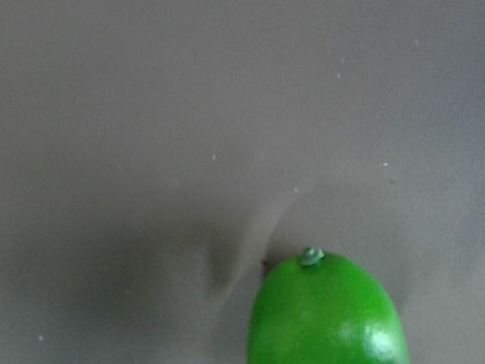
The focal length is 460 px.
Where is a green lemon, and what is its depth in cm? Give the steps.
Position in the image: (322, 311)
Edges: (254, 306), (393, 306)
Size in pixels = 393 - 254 = 139 px
Actual size ~ 4.5 cm
Depth = focal length * actual size / size in pixels = 460 * 4.5 / 139 = 14.9 cm
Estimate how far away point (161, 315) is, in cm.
17.7
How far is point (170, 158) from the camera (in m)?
0.164
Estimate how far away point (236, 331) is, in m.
0.181
